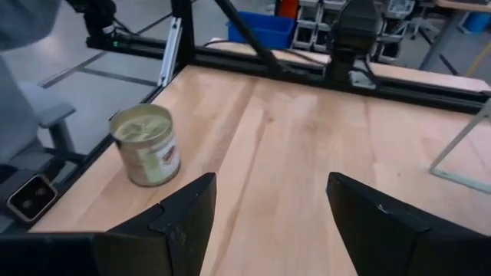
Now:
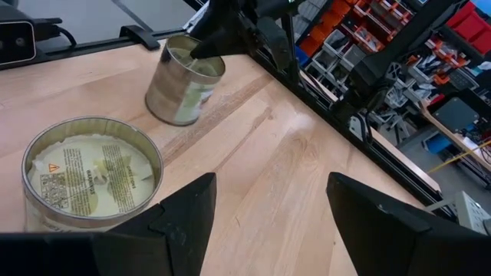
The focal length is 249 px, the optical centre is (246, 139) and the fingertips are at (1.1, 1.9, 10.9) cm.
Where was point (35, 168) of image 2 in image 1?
out of view
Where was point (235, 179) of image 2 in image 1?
[259, 202]
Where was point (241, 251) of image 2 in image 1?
[291, 266]
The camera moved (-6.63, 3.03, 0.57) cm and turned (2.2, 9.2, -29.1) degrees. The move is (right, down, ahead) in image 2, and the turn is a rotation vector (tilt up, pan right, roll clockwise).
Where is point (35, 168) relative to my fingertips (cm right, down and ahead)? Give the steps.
In image 1: out of view, so can't triangulate
Depth ≈ 14.9 cm
Right of the camera ≈ -12.8 cm
Down from the camera ≈ 1.7 cm
Offset = (right, down, depth) − fingertips = (-12.8, 1.7, 14.9) − (1.1, 1.9, 10.9) = (-13.9, -0.2, 4.0) cm
Would closing now pinch that exact spot? no
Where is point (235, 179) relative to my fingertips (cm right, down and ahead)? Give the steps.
In image 1: (259, 202)
Lens distortion: small
With the camera's turn undone = (259, 202) rotated by (-2.2, -9.2, 29.1) degrees = (185, 201)
Parallax in x = 185 − 235 = -50 px
Pixels from centre = 185 − 246 = -61 px
Depth = (focal length × move right − pixels from centre × move ahead) ÷ parallax = (249 × (-6.63) − (-61) × 0.57) ÷ (-50) = (-1650.87 − (-34.77)) ÷ (-50) = -1616.1 ÷ (-50) = 32.3 cm
Right of the camera = (x − centre x) × depth ÷ focal length = (235 − 246) × 32.3 ÷ 249 = -1.4 cm
Down from the camera = (y − centre y) × depth ÷ focal length = (179 − 139) × 32.3 ÷ 249 = 5.2 cm
Offset = (right, down, depth) − fingertips = (-1.4, 5.2, 32.3) − (1.1, 1.9, 10.9) = (-2.5, 3.3, 21.4) cm
Would closing now pinch that exact spot? no
